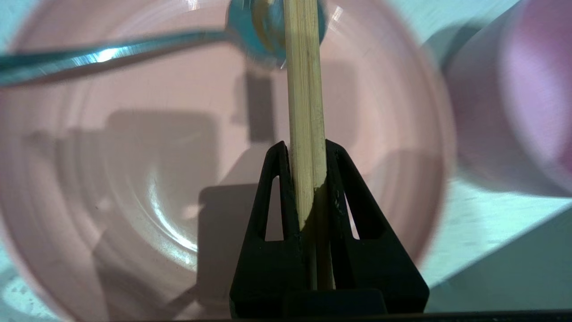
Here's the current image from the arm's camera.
The scene depth at the spot at pixel [533, 262] is 414 mm.
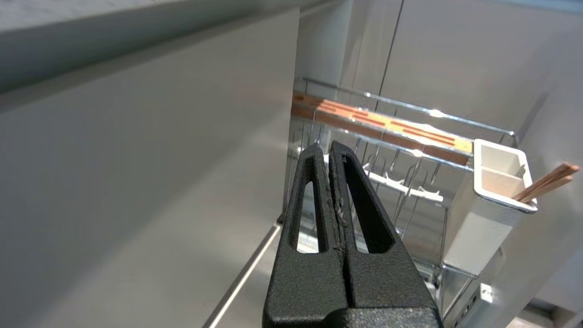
The scene depth at the spot at pixel [98, 34] is 178 mm.
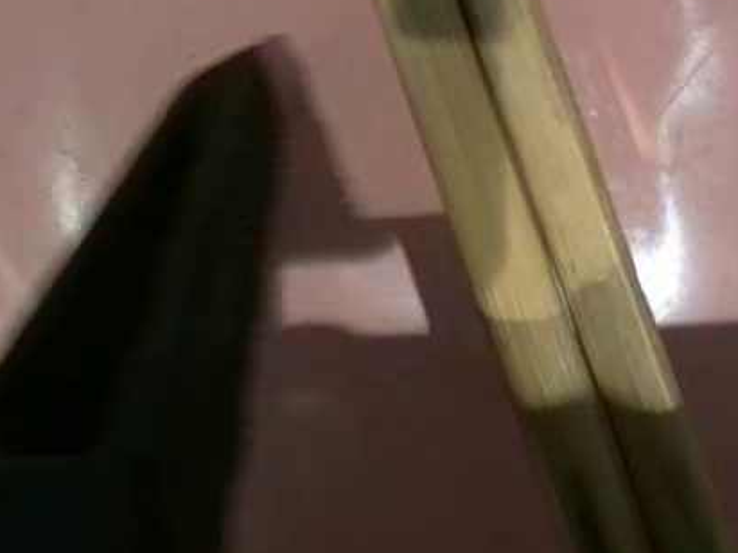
The scene depth at the spot at pixel [54, 114] is 121 mm.
